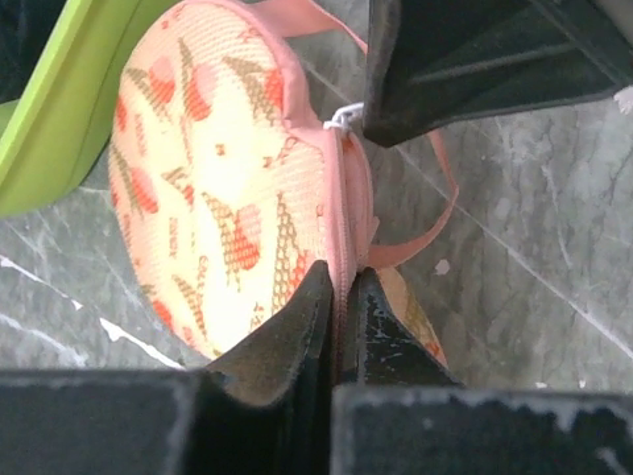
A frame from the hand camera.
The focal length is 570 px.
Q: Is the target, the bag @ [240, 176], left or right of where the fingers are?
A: left
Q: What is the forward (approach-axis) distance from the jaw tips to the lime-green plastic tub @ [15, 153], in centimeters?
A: 13.0 cm
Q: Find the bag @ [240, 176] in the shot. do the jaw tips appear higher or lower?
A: lower
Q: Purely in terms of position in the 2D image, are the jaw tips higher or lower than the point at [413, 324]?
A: higher
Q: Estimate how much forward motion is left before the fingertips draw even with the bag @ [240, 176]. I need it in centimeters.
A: 5.8 cm
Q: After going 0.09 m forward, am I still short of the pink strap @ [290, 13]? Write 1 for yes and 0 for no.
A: 1
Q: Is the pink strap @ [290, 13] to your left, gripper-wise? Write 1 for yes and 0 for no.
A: 1
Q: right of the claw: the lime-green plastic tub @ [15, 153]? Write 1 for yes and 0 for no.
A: 0
